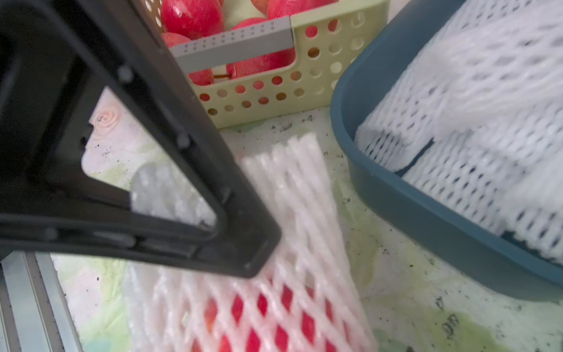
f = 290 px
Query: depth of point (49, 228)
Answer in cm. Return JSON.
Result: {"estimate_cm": 6.3}
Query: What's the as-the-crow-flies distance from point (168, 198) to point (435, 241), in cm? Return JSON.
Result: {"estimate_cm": 13.5}
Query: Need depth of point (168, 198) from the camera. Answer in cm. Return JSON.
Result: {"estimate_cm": 7.4}
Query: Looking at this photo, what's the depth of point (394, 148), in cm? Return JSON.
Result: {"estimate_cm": 18.3}
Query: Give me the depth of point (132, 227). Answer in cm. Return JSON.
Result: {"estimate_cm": 6.7}
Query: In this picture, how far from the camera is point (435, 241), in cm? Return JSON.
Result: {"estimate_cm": 15.0}
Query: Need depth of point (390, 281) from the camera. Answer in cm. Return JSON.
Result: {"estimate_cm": 17.1}
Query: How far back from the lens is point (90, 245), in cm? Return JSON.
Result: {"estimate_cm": 6.6}
